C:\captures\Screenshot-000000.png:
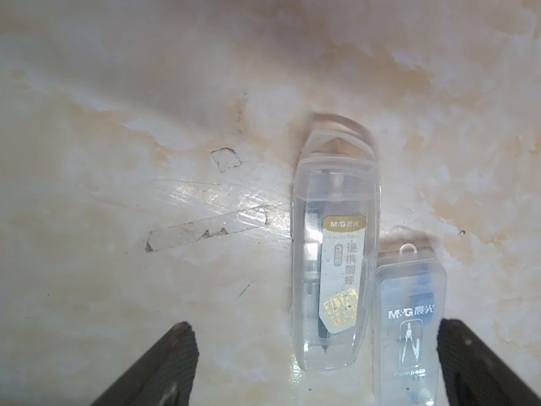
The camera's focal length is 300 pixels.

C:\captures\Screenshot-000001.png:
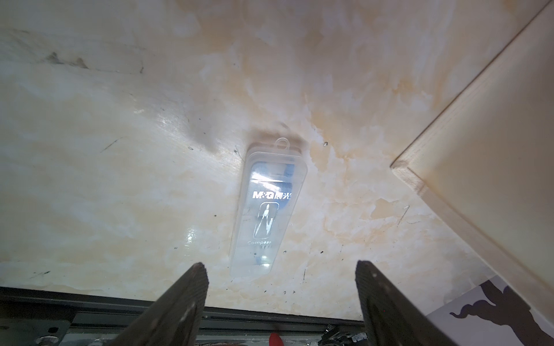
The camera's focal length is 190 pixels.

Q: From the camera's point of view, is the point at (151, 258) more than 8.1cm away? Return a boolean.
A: True
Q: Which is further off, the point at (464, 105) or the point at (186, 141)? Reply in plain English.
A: Farther: the point at (464, 105)
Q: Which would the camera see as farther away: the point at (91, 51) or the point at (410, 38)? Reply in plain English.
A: Probably the point at (410, 38).
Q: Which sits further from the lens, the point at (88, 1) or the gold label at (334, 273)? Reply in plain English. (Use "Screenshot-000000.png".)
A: The gold label at (334, 273) is more distant.
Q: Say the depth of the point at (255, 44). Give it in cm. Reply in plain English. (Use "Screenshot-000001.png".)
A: Its depth is about 9.9cm.
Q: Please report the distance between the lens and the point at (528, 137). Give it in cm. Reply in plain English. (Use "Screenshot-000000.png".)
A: Estimated at 14.1cm.
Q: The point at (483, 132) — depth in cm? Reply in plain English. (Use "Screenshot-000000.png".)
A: Somewhere near 14.1cm.
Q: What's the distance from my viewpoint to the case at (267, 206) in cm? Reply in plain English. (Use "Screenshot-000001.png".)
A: Approximately 14.4cm.
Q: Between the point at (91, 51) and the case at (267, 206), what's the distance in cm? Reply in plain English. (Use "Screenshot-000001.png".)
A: It's about 12.2cm.
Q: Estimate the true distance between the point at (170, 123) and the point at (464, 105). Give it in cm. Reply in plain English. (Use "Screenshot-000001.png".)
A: They're about 21.2cm apart.
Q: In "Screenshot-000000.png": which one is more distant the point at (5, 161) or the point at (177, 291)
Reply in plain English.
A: The point at (177, 291) is the farther one.
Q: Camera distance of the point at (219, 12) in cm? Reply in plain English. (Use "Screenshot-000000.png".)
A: That's 12.5cm.
